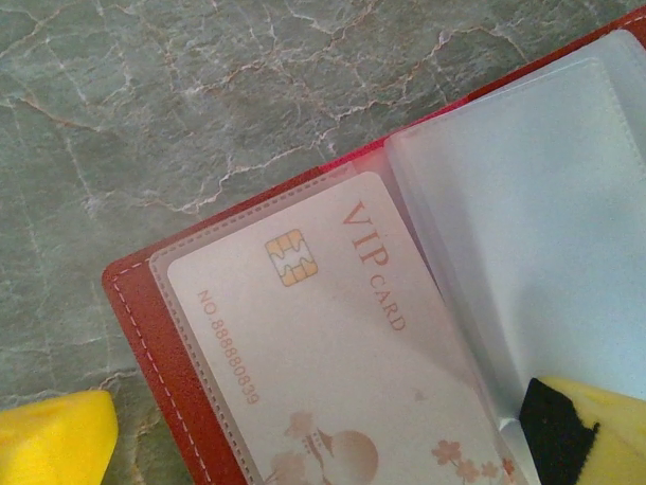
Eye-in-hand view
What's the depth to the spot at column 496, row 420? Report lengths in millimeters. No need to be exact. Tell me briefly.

It's 97 mm away.

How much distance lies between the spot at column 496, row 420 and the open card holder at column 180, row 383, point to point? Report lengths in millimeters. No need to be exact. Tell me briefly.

Just about 74 mm.

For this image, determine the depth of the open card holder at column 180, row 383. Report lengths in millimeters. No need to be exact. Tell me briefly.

The camera is 97 mm from the open card holder at column 180, row 383.

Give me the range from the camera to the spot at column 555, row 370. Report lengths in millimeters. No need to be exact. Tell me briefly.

I'd estimate 96 mm.

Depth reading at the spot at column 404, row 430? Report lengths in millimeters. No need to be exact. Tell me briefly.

Looks like 99 mm.

